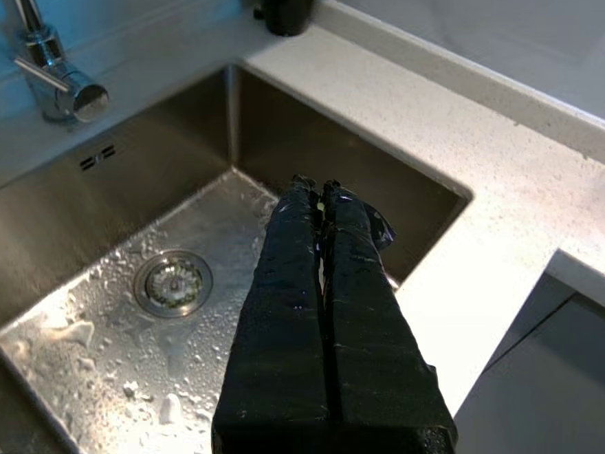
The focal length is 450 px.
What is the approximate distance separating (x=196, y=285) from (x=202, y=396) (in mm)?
162

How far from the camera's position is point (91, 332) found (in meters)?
0.594

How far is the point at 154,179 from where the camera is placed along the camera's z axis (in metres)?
0.658

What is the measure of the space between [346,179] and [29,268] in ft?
1.475

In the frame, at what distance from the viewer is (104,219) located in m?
0.623

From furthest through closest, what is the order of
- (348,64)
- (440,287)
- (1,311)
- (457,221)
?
(348,64), (1,311), (457,221), (440,287)

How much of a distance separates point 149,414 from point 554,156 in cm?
60.4

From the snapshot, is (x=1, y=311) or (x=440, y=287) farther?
(x=1, y=311)

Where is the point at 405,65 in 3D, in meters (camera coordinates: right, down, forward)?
(0.152, -0.239, 0.678)

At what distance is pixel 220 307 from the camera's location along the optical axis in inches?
25.12

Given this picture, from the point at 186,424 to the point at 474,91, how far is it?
1.917ft

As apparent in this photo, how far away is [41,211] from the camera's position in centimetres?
53.7

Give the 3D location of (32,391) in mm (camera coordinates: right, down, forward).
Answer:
(-339, 207, 538)

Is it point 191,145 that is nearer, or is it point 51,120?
point 51,120

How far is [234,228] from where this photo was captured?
723 millimetres

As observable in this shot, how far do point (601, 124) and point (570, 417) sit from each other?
407mm

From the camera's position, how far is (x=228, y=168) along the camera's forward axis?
79.1 centimetres

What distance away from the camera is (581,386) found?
61.0 cm

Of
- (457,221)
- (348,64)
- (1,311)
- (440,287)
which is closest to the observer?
(440,287)

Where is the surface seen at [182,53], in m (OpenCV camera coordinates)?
(-0.176, -0.255, 0.654)

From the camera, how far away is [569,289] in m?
0.538

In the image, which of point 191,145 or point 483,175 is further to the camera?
point 191,145

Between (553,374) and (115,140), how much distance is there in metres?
0.665
